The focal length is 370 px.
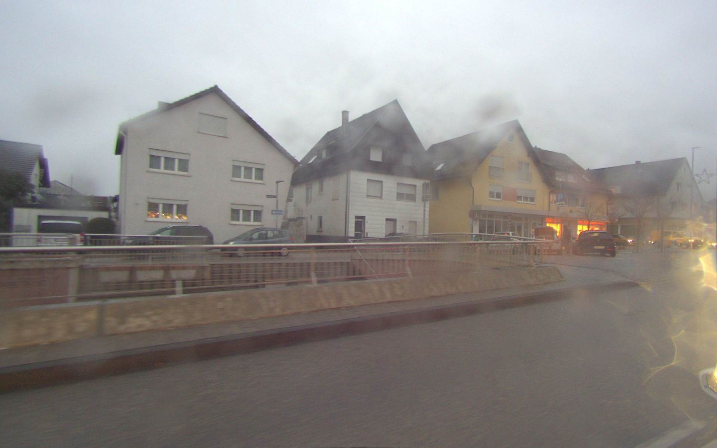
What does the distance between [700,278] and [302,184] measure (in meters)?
32.6

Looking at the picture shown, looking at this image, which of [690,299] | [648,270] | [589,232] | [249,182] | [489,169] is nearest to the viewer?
[690,299]

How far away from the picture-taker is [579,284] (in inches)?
349

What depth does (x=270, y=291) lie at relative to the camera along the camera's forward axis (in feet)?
46.4

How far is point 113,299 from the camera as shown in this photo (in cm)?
1145

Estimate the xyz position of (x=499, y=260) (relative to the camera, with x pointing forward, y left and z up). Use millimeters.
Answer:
(10584, -3966, -919)

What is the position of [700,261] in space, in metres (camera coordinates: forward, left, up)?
(15.97, -14.72, -1.46)

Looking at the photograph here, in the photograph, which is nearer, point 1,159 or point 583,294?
point 583,294

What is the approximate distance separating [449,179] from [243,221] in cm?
2196

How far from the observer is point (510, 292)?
7495 mm

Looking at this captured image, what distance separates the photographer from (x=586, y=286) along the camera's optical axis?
878cm

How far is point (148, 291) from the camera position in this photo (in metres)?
12.2

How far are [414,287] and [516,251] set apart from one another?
353 cm

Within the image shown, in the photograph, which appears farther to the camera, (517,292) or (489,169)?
(489,169)

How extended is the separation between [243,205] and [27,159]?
17851 millimetres

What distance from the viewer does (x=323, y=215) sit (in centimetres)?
3417

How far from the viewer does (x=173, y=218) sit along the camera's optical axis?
2221cm

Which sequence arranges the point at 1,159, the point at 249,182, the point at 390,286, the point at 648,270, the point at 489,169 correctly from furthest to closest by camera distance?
1. the point at 489,169
2. the point at 1,159
3. the point at 249,182
4. the point at 648,270
5. the point at 390,286

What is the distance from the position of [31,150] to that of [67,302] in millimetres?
26404

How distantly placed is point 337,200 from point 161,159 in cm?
1407

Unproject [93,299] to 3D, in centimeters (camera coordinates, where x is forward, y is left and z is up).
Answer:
(1116, 814, -211)

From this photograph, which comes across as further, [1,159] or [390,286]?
[1,159]

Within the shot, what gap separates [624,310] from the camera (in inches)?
263
